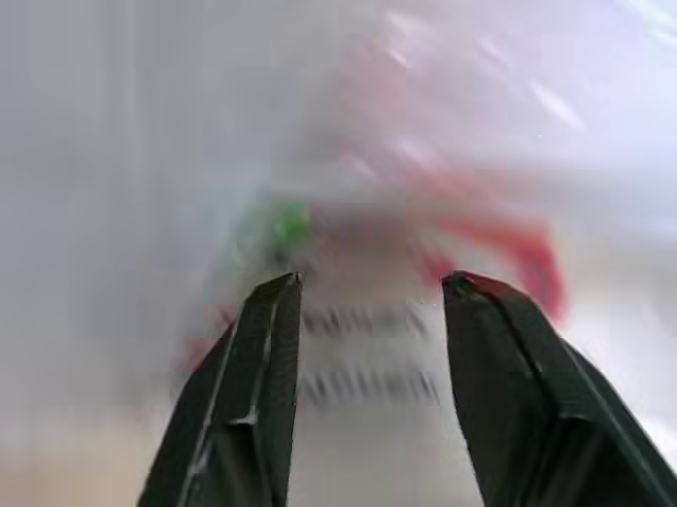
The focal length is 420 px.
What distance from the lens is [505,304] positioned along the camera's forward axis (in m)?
0.075

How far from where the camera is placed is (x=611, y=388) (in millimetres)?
62

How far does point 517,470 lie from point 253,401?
1.68 inches

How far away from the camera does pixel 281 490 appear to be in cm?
7.2

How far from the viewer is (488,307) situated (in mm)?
75

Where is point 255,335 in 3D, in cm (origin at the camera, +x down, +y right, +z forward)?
(1.4, -1.3, 7.1)

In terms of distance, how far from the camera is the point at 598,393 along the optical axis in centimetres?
6.0

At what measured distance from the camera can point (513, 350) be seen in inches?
2.59

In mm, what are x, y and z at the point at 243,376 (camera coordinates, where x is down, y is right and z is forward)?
(19, -14, 65)

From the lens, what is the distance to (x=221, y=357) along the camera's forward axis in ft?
0.222

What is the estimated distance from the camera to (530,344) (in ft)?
0.214

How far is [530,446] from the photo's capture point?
62 millimetres

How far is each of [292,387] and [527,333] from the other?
0.150ft

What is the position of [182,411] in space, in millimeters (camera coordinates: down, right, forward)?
(23, -22, 61)
